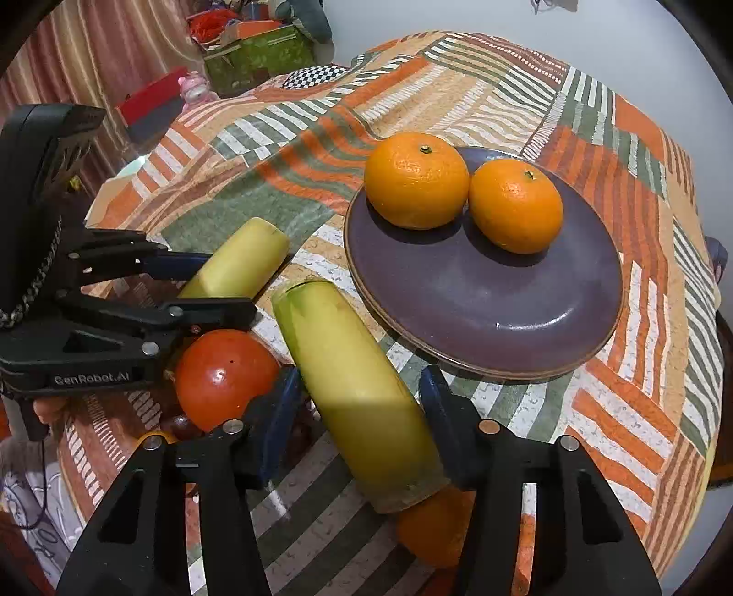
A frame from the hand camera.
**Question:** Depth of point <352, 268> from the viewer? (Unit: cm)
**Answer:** I'd estimate 15.6cm.

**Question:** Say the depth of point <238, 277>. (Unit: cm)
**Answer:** 14.7cm or so.

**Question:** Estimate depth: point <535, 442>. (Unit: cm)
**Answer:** Somewhere near 6.6cm.

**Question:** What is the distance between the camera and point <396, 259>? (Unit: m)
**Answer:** It's about 0.164m away.

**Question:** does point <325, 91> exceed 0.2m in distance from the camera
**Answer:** Yes.

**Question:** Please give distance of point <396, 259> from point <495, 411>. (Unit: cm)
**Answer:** That's roughly 10.0cm.

